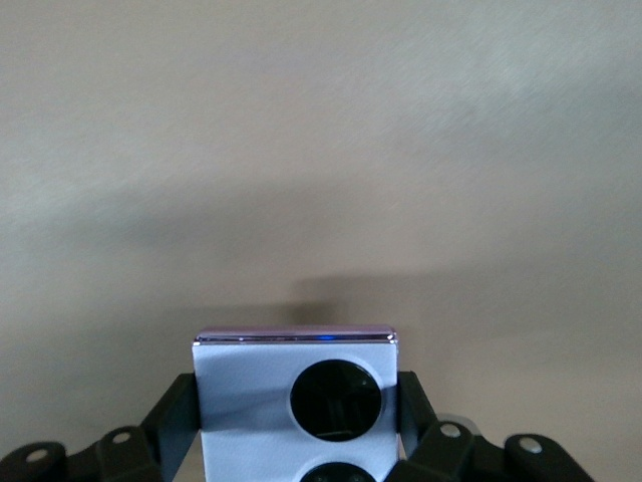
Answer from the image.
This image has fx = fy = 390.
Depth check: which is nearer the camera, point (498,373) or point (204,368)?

Point (204,368).

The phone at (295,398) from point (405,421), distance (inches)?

1.5 in.

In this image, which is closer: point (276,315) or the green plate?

No green plate visible.

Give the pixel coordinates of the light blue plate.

Not in the image.

